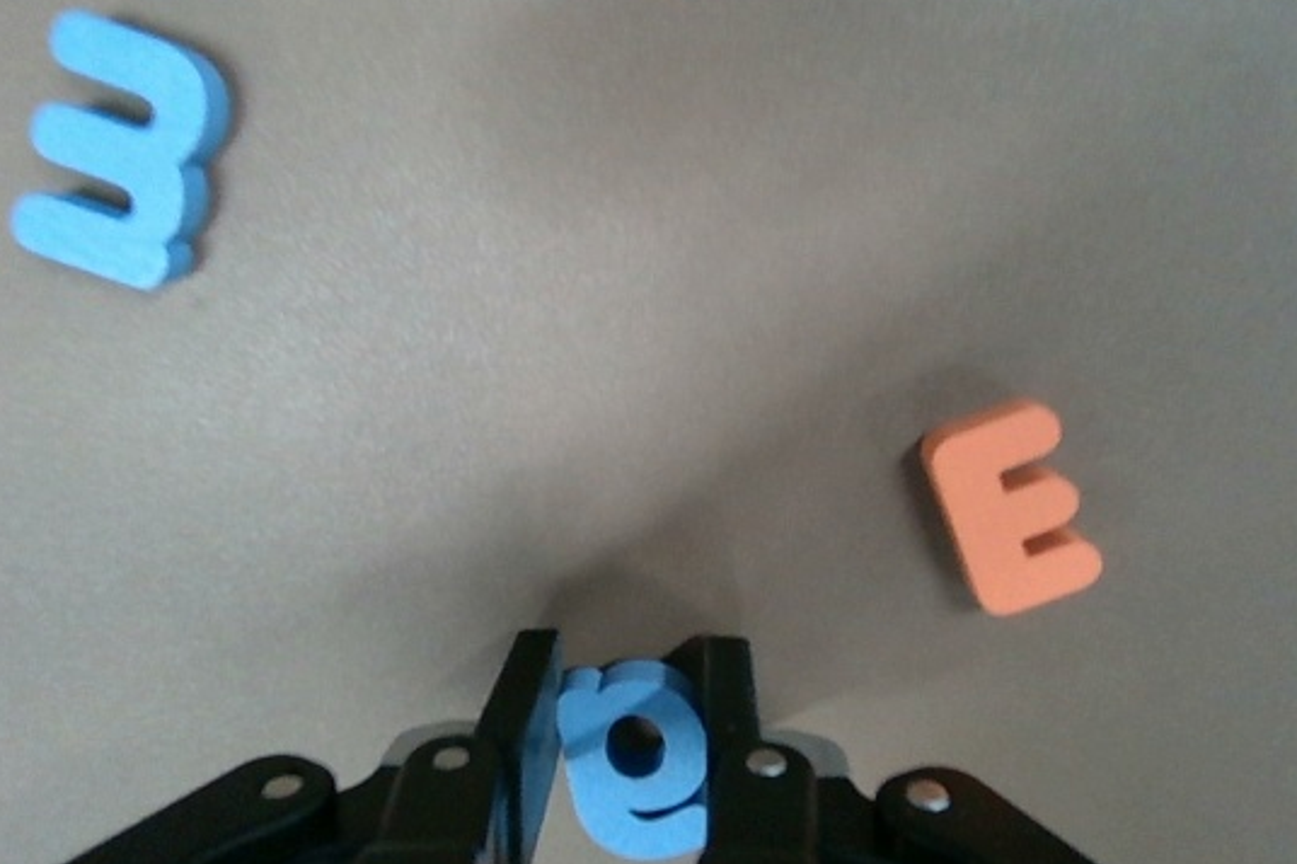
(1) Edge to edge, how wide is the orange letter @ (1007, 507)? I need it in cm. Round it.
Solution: 2 centimetres
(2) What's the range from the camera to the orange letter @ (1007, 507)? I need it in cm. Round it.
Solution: 15 centimetres
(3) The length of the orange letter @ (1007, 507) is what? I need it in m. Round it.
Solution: 0.03 metres
